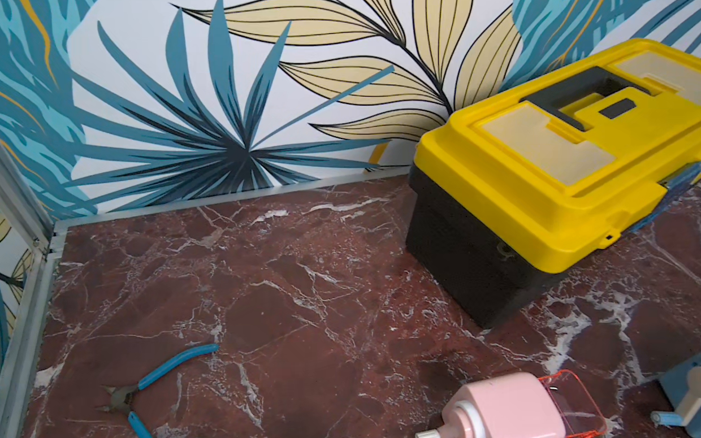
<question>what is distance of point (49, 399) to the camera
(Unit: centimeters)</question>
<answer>The camera is 33.0 cm from point (49, 399).</answer>
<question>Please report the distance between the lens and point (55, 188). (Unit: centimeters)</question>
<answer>It's 46.9 cm away.</answer>
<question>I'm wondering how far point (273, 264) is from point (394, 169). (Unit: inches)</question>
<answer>I get 10.7 in.</answer>
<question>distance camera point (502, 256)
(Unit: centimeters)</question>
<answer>That's 36.0 cm.</answer>
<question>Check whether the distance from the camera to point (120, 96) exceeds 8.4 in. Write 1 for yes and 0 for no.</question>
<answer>1</answer>
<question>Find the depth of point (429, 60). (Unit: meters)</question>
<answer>Point (429, 60) sits about 0.551 m away.</answer>
